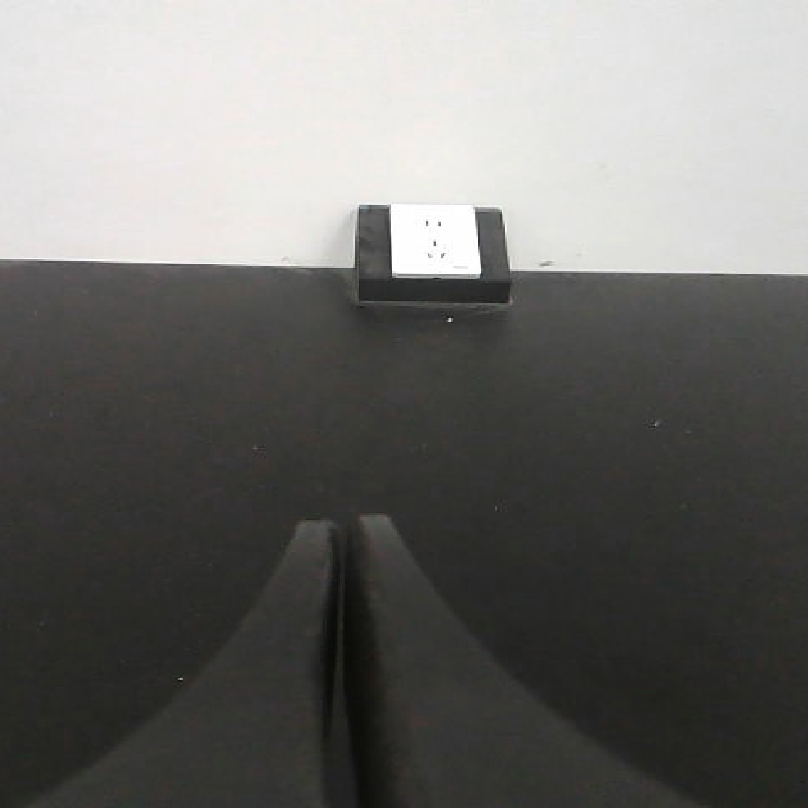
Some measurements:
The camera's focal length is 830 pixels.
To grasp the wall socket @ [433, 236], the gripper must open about 8 cm.
